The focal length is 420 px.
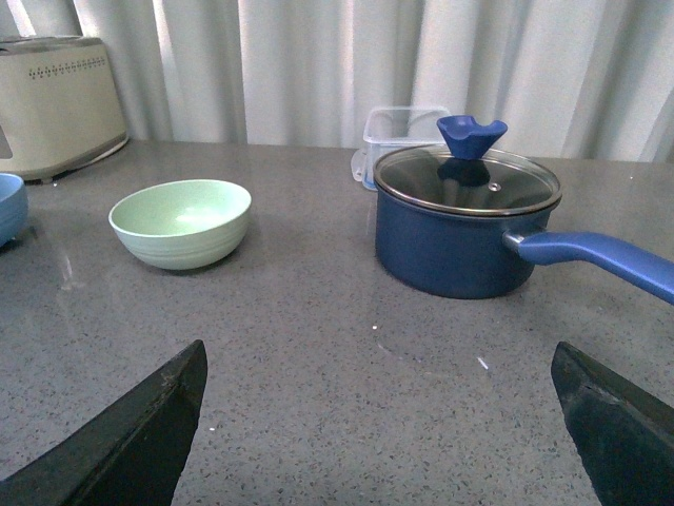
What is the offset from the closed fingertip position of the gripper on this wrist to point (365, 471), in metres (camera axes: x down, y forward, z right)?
(0.099, 0.137, 0.008)

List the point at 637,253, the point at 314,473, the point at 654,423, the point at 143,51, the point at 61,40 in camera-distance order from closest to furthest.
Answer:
1. the point at 654,423
2. the point at 314,473
3. the point at 637,253
4. the point at 61,40
5. the point at 143,51

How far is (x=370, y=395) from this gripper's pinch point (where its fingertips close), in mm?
197

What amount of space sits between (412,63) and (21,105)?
1.935 ft

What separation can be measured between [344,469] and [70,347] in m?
0.235

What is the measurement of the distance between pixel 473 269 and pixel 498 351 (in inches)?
2.83

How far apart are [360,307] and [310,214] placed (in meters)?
0.197

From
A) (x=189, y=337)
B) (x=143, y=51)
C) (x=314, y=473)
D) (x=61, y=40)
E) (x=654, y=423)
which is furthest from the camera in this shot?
(x=143, y=51)

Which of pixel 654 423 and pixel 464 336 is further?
pixel 464 336

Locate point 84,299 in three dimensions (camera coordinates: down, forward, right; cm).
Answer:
(3.8, 37.7, -22.9)

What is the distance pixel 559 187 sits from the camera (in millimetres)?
361

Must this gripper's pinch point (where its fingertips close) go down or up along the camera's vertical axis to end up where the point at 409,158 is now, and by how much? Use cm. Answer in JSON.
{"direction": "up", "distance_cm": 12.2}

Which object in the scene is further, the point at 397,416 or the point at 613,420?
the point at 397,416

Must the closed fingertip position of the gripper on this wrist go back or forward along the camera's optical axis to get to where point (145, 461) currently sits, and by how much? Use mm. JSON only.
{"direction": "back", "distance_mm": 27}

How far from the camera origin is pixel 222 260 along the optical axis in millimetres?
432

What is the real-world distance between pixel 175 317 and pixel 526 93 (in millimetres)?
643

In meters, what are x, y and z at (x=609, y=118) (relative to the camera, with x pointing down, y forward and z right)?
(-0.243, 0.722, 0.472)

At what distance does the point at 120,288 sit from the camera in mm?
392

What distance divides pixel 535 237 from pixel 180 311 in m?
0.295

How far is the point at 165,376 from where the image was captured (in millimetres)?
83

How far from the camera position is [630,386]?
0.268ft

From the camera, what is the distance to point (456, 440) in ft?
0.834

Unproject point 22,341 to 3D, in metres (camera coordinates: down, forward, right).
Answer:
(0.066, 0.331, -0.251)

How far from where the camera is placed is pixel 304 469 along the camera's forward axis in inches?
9.39

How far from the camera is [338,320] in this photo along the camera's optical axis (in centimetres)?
35.2

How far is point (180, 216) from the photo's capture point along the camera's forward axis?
1.549 feet

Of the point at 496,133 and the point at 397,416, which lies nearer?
the point at 397,416
